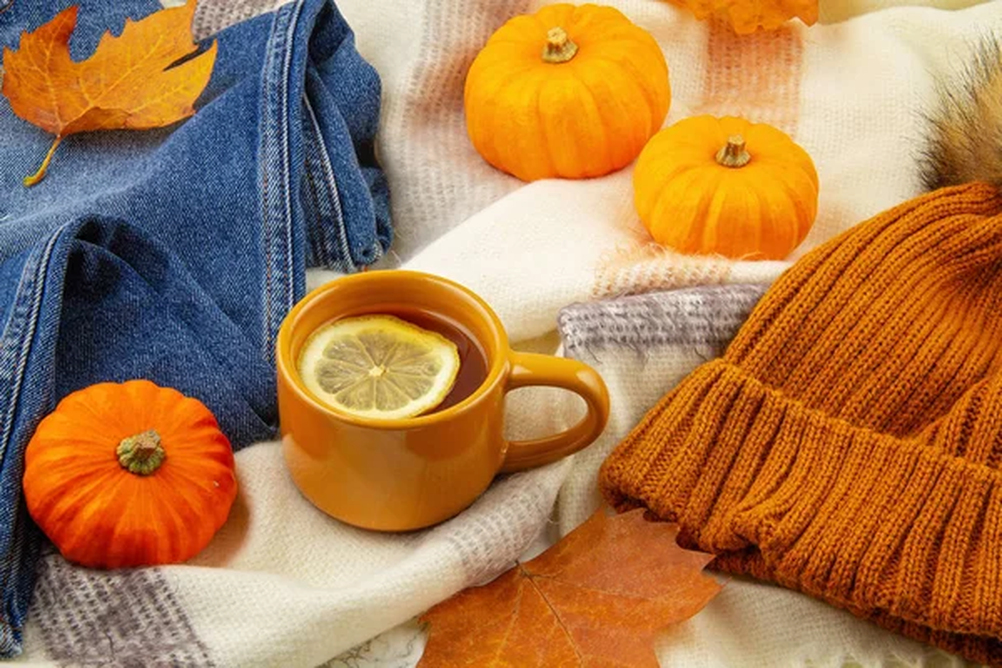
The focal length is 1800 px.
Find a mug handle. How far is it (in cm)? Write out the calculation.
Position in the image: (561, 379)
Edges: (541, 465), (568, 359)
Size in the image = sqrt((568 - 541)^2 + (465 - 359)^2) = 109 px
Real size: about 4.0 cm
Depth = focal length * real size / size in the image = 1800 * 4.0 / 109 = 66.1 cm
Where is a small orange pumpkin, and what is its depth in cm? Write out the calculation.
Position in the image: (129, 476)
Edges: (25, 476), (236, 478)
Size in the image = sqrt((236 - 25)^2 + (478 - 476)^2) = 211 px
Real size: about 7.5 cm
Depth = focal length * real size / size in the image = 1800 * 7.5 / 211 = 64.0 cm
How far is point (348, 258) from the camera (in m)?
0.808
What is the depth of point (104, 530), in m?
0.634
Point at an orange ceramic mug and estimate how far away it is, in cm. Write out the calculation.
Position in the image: (428, 441)
Edges: (281, 421), (608, 401)
Size in the image = sqrt((608 - 281)^2 + (421 - 401)^2) = 328 px
Real size: about 12.0 cm
Depth = focal length * real size / size in the image = 1800 * 12.0 / 328 = 65.9 cm
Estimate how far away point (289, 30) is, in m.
0.841
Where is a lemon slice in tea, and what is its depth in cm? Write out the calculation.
Position in the image: (379, 366)
Edges: (299, 361), (458, 373)
Size in the image = sqrt((458 - 299)^2 + (373 - 361)^2) = 159 px
Real size: about 5.8 cm
Depth = focal length * real size / size in the image = 1800 * 5.8 / 159 = 65.7 cm
